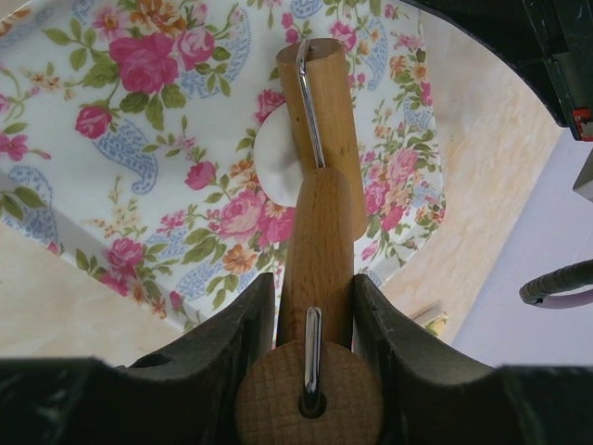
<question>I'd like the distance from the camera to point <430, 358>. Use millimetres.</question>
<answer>72 millimetres</answer>
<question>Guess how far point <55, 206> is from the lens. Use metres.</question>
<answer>0.171 metres</answer>
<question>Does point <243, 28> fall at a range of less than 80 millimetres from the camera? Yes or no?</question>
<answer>No</answer>
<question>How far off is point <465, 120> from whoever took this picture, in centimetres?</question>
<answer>33.2 centimetres</answer>
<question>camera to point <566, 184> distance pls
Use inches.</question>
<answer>19.7 inches</answer>
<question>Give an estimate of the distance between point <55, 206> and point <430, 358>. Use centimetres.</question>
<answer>16.2 centimetres</answer>
